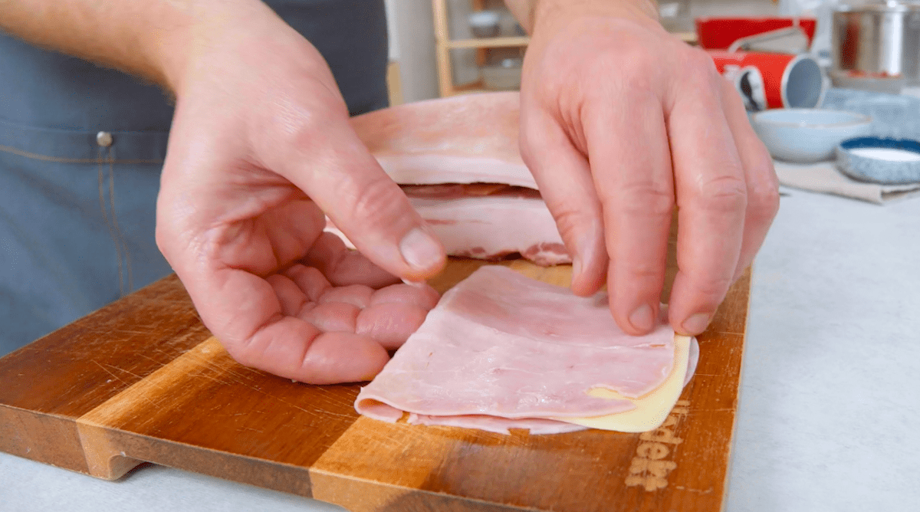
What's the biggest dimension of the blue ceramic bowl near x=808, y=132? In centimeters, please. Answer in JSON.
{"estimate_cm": 13.0}

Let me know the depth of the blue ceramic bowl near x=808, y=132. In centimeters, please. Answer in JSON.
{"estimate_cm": 108.3}

